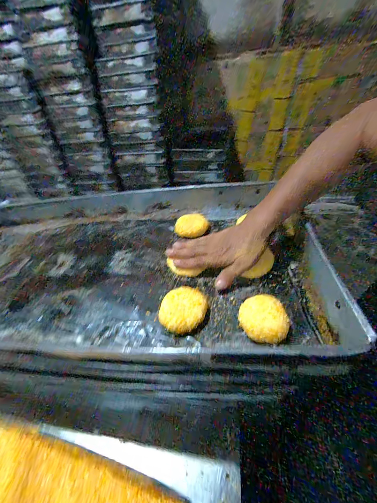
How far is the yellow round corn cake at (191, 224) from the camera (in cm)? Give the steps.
Edges: (174, 226), (209, 225)
Real size ≈ 7.7 cm
Apparent size = √((209 − 174)² + (226 − 225)²) = 35 px
Focal length ≈ 220 px
Distance from the camera = focal length × real size / apparent size = 220 × 7.7 / 35 = 48.4 cm
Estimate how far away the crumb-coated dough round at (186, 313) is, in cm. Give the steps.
Edges: (158, 310), (207, 310)
Real size ≈ 7.3 cm
Apparent size = 207 − 158 = 49 px
Distance from the camera = focal length × real size / apparent size = 220 × 7.3 / 49 = 32.8 cm
